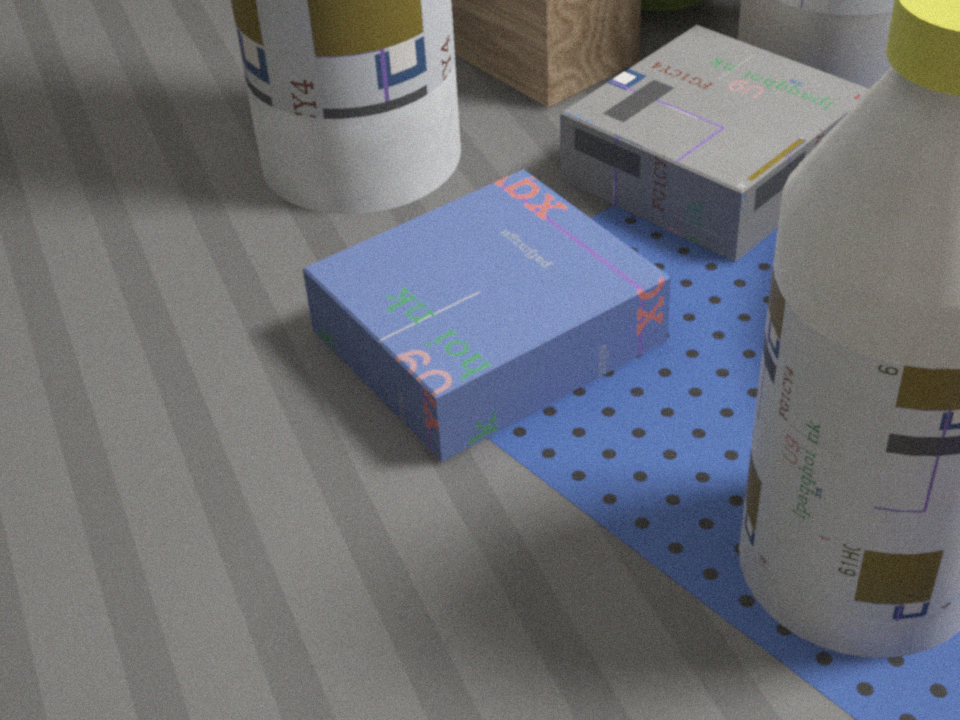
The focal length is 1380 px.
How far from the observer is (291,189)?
499mm

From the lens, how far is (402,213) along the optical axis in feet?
1.626

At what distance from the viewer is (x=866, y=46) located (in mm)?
514

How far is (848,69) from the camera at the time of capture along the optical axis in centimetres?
52.1

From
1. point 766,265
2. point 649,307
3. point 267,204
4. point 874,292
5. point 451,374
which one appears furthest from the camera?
point 267,204

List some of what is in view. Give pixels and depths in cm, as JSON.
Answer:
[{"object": "box", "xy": [486, 310], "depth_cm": 41.0}]

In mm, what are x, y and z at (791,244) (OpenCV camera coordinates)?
(65, -24, 288)

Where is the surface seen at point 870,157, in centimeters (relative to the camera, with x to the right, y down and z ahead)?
(7.7, -4.0, 27.2)

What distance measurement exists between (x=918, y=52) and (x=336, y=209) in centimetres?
27.4

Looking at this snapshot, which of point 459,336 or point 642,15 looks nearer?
point 459,336

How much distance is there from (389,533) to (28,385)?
13.5 centimetres

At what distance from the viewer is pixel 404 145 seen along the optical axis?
48.4 cm

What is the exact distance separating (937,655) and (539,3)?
0.284 m

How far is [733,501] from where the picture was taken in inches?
15.17

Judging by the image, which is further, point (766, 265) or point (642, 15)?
point (642, 15)

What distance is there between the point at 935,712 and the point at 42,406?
274 millimetres

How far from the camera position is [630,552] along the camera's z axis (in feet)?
1.226

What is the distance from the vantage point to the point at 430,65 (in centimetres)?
47.4
